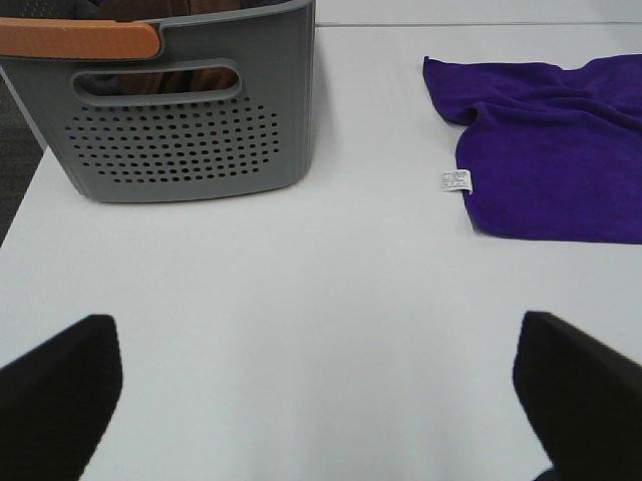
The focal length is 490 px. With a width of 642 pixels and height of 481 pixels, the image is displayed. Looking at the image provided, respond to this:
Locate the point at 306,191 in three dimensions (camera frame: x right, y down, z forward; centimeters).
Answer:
(-1.3, -2.7, 49.4)

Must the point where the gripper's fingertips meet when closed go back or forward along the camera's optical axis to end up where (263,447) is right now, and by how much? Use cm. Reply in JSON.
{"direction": "forward", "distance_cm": 22.0}

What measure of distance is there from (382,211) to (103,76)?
0.264 meters

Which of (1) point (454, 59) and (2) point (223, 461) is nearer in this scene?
(2) point (223, 461)

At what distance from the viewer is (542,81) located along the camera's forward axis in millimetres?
596

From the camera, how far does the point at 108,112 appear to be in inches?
14.91

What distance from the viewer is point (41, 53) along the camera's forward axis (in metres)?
0.328

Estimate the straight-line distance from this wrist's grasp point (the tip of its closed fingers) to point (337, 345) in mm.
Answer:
277

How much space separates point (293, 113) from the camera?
0.415 meters

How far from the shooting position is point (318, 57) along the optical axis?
646 millimetres

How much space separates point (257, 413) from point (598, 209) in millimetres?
367

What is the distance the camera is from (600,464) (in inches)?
3.58

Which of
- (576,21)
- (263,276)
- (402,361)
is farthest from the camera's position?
(576,21)

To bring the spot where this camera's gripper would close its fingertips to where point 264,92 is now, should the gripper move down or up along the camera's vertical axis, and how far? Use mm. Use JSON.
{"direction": "up", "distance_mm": 130}

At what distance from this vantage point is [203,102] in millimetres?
381

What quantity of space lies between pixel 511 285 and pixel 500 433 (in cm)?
12.7

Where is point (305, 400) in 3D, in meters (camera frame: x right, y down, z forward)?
(-0.010, 0.132, 0.361)

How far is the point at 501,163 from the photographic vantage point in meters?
0.520

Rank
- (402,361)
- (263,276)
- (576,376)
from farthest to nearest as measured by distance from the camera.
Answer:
1. (263,276)
2. (402,361)
3. (576,376)

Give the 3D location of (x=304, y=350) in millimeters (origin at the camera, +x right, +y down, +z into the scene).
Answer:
(-11, 103, 386)

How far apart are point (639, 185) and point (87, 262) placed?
1.743 feet

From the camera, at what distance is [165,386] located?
368mm

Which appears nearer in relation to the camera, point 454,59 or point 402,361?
point 402,361

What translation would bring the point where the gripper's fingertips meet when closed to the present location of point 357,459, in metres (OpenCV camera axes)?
(0.026, 0.131, 0.216)

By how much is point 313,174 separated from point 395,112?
13.9 cm

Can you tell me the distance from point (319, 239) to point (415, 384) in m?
0.152
